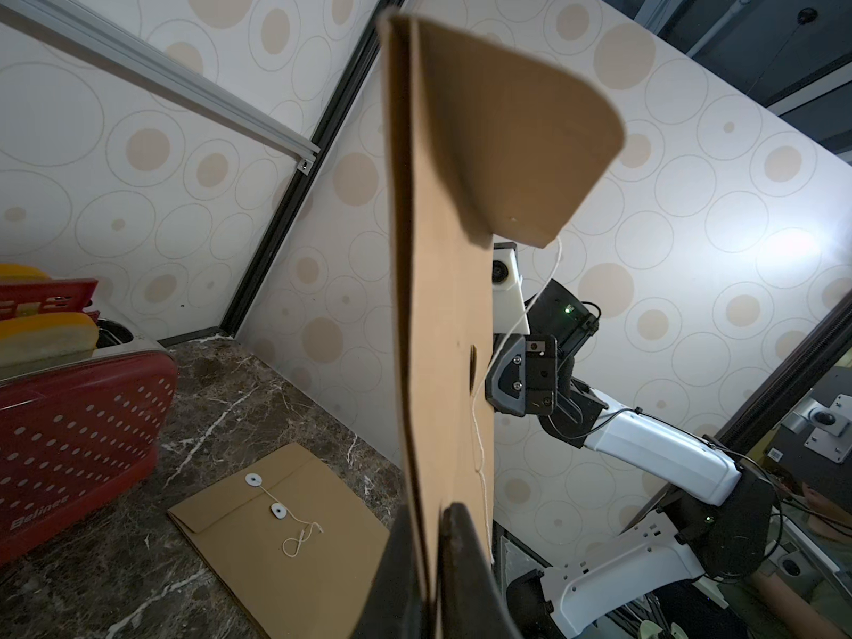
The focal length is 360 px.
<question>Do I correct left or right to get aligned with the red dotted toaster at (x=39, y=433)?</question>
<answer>left</answer>
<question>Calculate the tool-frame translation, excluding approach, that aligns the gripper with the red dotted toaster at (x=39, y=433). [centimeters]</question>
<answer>left: 31.9 and down: 12.1</answer>
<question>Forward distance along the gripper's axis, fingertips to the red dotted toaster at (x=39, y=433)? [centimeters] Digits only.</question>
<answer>15.8</answer>
